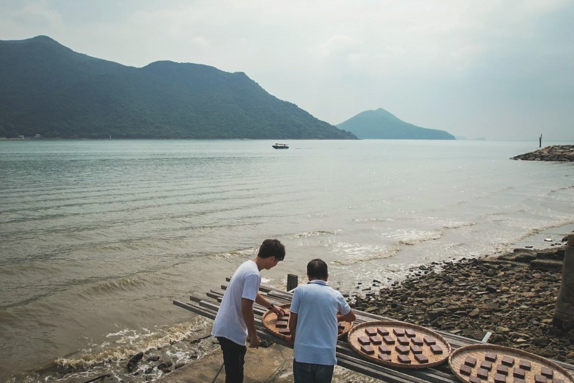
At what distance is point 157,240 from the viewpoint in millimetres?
17484

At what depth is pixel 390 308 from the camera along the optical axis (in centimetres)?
1027

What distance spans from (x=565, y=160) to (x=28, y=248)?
8991 centimetres

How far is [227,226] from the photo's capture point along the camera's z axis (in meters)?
20.7

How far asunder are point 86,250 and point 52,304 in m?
5.29

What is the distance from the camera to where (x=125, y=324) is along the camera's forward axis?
9766 mm

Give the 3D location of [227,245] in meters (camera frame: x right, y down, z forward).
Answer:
(-2.73, 2.46, 17.30)

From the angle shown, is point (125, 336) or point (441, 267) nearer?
point (125, 336)

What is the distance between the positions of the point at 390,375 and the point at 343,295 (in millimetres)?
6906

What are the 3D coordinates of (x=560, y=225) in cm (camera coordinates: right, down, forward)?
(1581, 197, 2183)

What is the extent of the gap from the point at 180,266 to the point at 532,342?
11216 millimetres

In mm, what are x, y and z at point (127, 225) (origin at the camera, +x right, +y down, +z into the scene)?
(-8478, 1818, 20094)

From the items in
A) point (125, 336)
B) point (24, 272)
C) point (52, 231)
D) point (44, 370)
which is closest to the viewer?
point (44, 370)

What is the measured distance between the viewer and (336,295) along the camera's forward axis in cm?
437

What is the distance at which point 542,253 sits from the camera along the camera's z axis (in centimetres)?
1428

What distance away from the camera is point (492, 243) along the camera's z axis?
59.6ft

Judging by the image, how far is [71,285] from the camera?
12.2 metres

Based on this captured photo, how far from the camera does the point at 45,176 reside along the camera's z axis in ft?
132

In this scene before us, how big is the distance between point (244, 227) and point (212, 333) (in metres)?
15.8

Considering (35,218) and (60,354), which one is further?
(35,218)

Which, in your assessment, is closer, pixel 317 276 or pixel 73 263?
pixel 317 276

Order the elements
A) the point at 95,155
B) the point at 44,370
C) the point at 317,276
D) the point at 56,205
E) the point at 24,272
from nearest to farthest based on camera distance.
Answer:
1. the point at 317,276
2. the point at 44,370
3. the point at 24,272
4. the point at 56,205
5. the point at 95,155

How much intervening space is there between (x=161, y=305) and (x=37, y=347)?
10.2 feet
